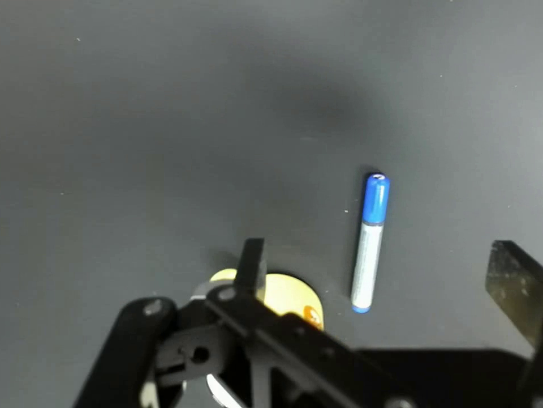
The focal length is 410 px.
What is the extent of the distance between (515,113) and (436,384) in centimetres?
27.5

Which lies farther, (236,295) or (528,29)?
(528,29)

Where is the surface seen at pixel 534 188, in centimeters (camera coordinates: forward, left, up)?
(31.6, -20.9, 1.2)

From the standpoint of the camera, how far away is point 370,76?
295 millimetres

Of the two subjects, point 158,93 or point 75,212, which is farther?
point 75,212

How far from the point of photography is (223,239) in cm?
37.3

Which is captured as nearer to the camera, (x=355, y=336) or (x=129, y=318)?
(x=129, y=318)

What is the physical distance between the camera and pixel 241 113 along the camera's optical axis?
0.32 m

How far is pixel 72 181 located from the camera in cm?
36.5

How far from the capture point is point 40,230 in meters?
0.39

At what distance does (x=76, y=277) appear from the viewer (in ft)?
1.36

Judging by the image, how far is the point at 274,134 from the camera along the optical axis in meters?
0.32

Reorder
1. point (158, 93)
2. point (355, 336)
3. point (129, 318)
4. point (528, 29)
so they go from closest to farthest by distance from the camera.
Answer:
point (129, 318) → point (528, 29) → point (158, 93) → point (355, 336)

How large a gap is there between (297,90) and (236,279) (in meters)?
0.21

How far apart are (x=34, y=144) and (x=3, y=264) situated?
0.455 feet

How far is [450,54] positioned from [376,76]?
52mm

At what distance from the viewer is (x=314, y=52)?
29.3 centimetres

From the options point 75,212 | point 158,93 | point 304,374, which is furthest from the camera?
point 75,212

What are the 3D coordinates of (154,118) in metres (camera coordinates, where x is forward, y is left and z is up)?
(0.330, 0.090, 0.066)

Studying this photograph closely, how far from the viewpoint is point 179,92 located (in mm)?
318

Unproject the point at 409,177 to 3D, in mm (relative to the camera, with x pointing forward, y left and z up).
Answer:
(325, -110, 21)

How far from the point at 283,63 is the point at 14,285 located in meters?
0.34

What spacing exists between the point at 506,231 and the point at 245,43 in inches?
10.15
